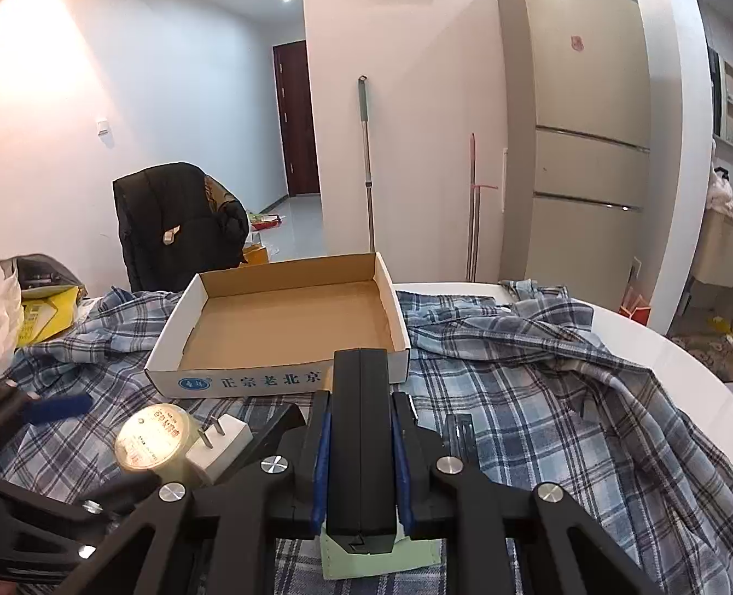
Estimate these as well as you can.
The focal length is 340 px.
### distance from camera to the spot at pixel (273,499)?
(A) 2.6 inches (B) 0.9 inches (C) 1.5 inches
(A) 2.6 inches

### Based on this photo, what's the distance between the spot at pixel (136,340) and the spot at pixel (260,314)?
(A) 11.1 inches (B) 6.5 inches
(B) 6.5 inches

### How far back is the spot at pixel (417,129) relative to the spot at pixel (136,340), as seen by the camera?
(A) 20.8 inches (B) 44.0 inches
(B) 44.0 inches

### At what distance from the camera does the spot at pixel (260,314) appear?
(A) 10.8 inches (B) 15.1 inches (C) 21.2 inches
(B) 15.1 inches

